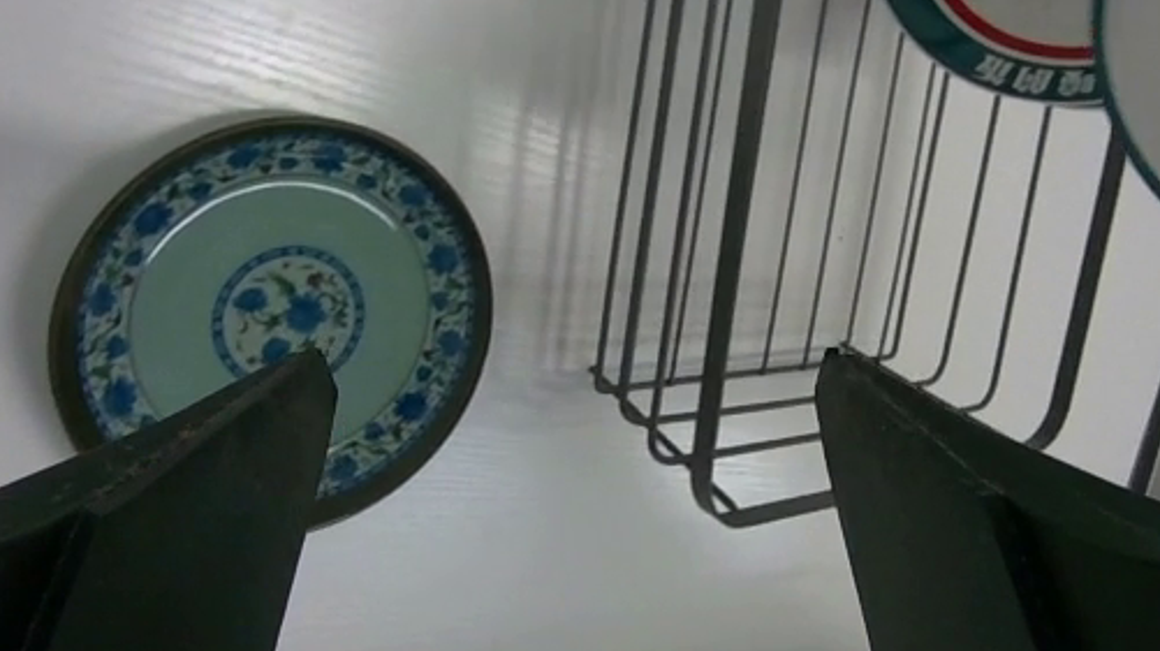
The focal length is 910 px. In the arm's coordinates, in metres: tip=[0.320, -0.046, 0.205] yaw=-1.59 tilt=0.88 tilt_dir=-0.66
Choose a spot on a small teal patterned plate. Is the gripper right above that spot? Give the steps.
Small teal patterned plate: pixel (295, 232)
Spot straight below the gripper: (246, 217)
Error right in the image ≈ 0.016 m
Error up in the image ≈ -0.007 m
Image right, in the arm's axes = (cos(yaw), sin(yaw)) = (cos(-1.59), sin(-1.59)) = (-0.019, -1.000)
Image up, in the arm's axes = (-sin(yaw), cos(yaw)) = (1.000, -0.019)
Move = error right × image right + error up × image up = 0.016 × (-0.019, -1.000) + (-0.007) × (1.000, -0.019) = (-0.007, -0.016) m
Target = tip + move = (0.320, -0.046) + (-0.007, -0.016) = (0.313, -0.062) m
Distance to move = √((-0.007)² + (-0.016)²) = 0.017 m
Lined up (within 0.02 m)? 0.017 < 0.02, so yes
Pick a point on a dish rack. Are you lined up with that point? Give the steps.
Dish rack: pixel (825, 195)
Spot straight below the gripper: (246, 217)
Error right in the image ≈ 0.294 m
Error up in the image ≈ -0.019 m, ignoring height (the point only appears above the landing spot because of the viewpoint)
Image right, in the arm's axes = (cos(yaw), sin(yaw)) = (cos(-1.59), sin(-1.59)) = (-0.019, -1.000)
Image up, in the arm's axes = (-sin(yaw), cos(yaw)) = (1.000, -0.019)
Move = error right × image right + error up × image up = 0.294 × (-0.019, -1.000) + (-0.019) × (1.000, -0.019) = (-0.025, -0.294) m
Target = tip + move = (0.320, -0.046) + (-0.025, -0.294) = (0.295, -0.340) m
Distance to move = √((-0.025)² + (-0.294)²) = 0.295 m
Lined up (within 0.02 m)? 0.295 ≥ 0.02, so no
